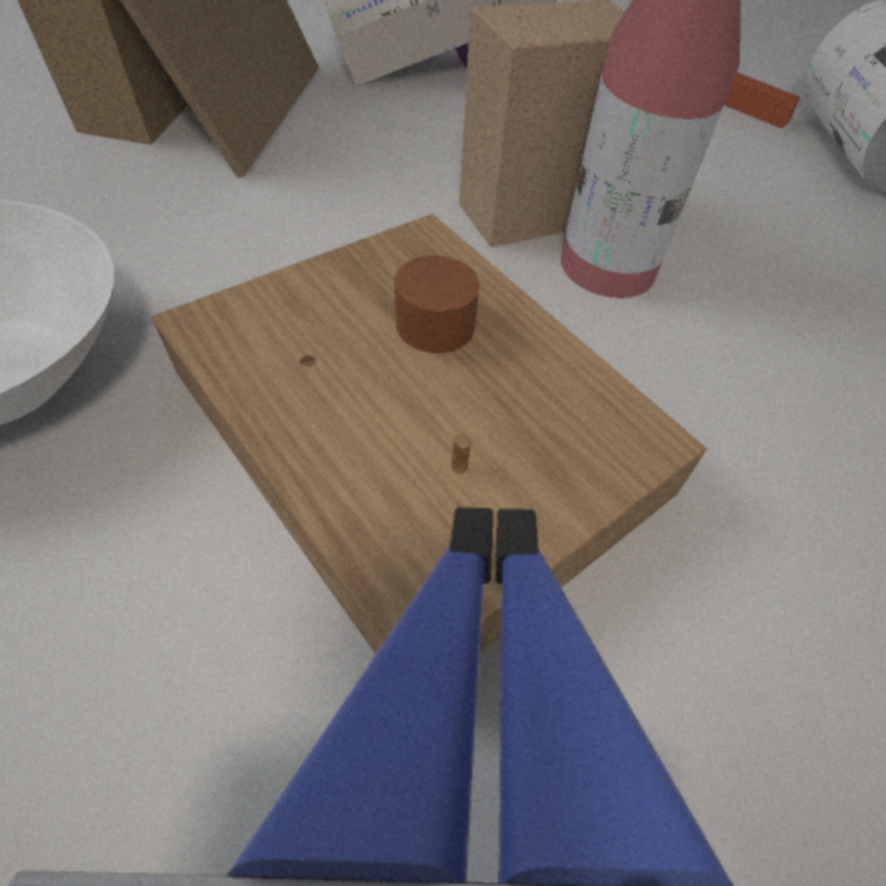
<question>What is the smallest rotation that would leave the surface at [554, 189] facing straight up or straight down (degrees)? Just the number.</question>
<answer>90</answer>
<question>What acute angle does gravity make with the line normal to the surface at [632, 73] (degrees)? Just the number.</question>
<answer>90</answer>
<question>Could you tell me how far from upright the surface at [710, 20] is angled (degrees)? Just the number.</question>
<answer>22</answer>
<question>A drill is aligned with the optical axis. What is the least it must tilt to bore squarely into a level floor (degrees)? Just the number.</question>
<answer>36</answer>
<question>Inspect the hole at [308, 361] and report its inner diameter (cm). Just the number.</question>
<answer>0.6</answer>
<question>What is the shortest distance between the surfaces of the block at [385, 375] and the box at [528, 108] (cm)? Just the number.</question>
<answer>3.5</answer>
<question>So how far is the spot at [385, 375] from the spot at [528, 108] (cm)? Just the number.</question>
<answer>13.7</answer>
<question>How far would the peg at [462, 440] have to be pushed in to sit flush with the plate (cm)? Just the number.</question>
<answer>1.4</answer>
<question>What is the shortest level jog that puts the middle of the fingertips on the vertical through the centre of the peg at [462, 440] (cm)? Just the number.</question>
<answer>4.4</answer>
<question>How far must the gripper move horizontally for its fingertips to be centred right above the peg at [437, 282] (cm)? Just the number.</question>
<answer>10.8</answer>
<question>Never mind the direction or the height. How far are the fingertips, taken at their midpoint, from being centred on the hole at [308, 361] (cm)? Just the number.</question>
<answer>10.3</answer>
